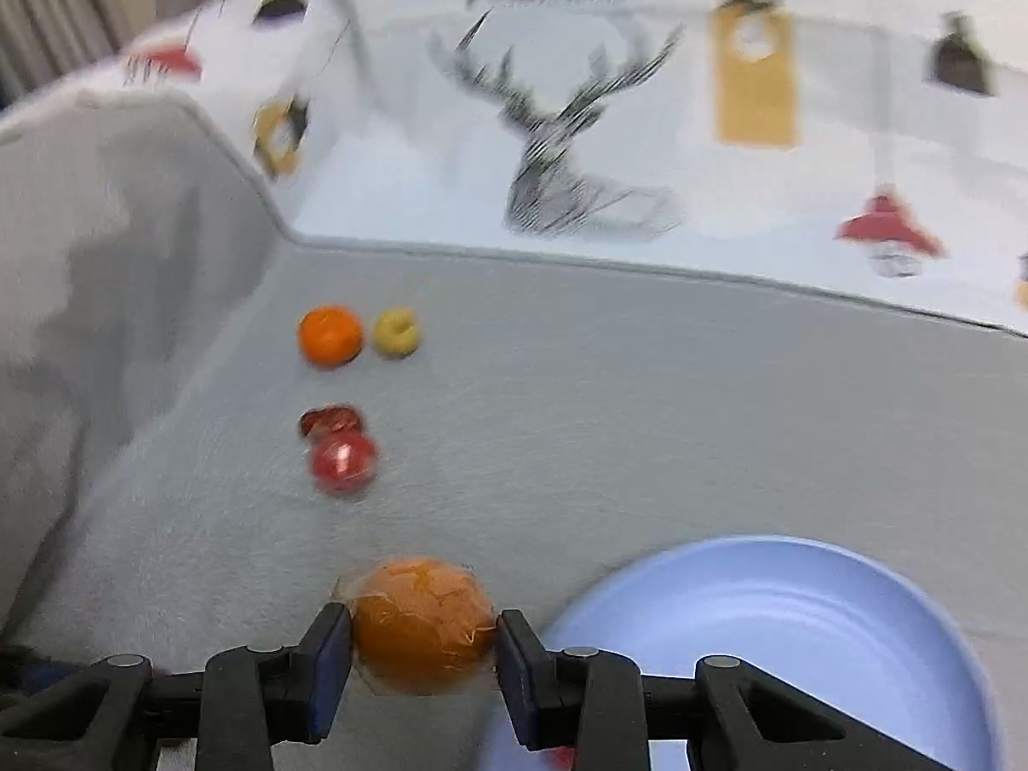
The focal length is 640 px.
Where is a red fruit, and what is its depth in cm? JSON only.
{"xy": [342, 457], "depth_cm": 29.9}
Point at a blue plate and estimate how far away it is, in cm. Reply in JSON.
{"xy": [811, 611], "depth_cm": 21.6}
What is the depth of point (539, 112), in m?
0.43
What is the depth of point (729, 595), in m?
0.23
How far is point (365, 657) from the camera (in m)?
0.14
